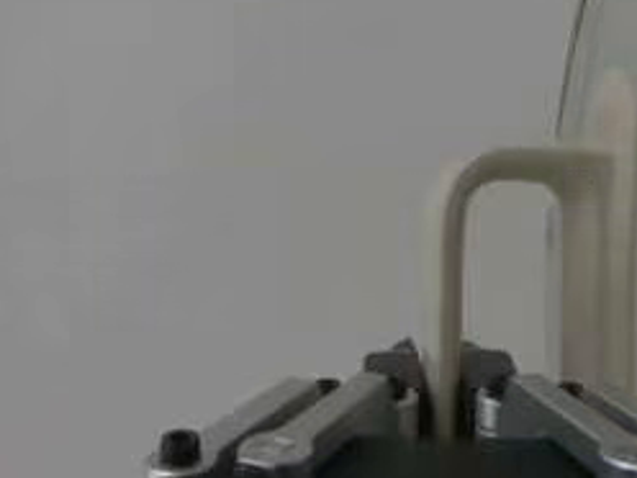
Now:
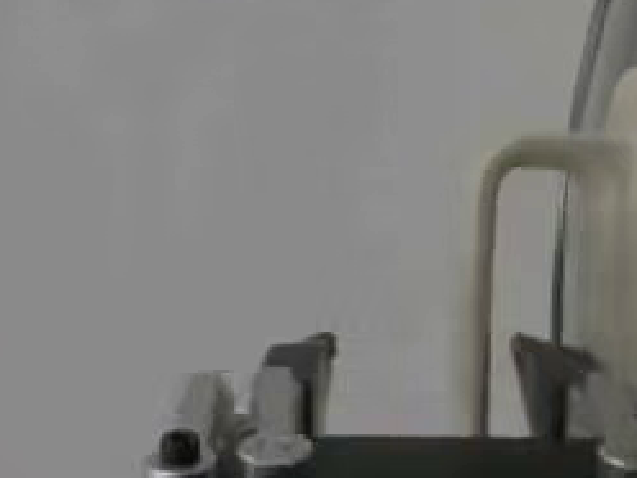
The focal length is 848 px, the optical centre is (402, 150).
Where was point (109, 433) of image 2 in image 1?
out of view
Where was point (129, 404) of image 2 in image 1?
out of view
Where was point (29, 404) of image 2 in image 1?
out of view
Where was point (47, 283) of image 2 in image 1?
out of view
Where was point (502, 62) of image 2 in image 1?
out of view
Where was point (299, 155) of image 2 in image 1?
out of view
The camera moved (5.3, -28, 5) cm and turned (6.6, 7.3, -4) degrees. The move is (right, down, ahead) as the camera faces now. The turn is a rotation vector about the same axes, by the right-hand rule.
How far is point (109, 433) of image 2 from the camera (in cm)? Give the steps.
In image 1: out of view, so can't triangulate
Depth by eye ≈ 54.6 cm
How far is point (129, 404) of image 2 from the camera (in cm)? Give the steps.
In image 1: out of view, so can't triangulate
Depth by eye ≈ 54.8 cm
